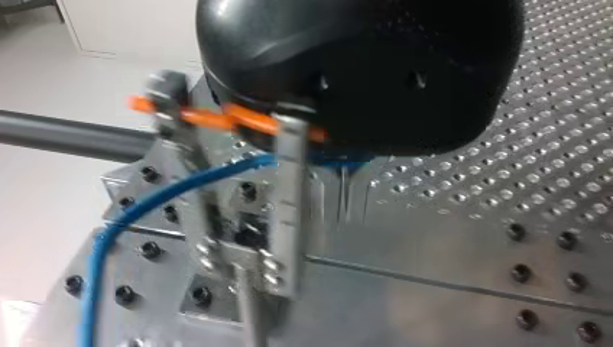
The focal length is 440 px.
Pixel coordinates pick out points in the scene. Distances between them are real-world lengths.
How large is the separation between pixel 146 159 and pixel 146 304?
11.7cm

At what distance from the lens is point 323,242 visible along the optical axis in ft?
0.879

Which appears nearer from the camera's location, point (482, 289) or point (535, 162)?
point (482, 289)

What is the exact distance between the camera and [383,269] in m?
0.255

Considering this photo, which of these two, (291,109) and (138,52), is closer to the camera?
(291,109)

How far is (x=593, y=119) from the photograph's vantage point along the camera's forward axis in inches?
14.03

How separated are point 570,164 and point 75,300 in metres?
0.334

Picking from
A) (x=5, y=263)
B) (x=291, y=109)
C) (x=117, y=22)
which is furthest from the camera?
(x=117, y=22)

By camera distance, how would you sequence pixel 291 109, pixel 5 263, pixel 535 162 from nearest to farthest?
pixel 291 109 < pixel 535 162 < pixel 5 263

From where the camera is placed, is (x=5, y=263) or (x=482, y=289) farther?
(x=5, y=263)

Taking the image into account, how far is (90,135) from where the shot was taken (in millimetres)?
379

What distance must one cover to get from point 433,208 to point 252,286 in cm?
18.8

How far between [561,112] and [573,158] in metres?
0.058

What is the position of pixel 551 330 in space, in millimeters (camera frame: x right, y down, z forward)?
(126, 75, 231)

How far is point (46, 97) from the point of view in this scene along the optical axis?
1532 millimetres

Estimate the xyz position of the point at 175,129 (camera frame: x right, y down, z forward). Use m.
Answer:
(-0.029, -0.012, 0.095)

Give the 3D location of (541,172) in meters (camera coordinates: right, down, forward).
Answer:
(0.163, -0.010, 0.312)

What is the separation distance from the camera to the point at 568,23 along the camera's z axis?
46.9cm

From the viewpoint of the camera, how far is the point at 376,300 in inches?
9.52

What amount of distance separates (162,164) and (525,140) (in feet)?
0.890

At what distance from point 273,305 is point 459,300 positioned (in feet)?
0.334

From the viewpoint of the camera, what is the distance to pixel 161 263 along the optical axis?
25.4 cm

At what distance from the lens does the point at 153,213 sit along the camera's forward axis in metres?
0.280
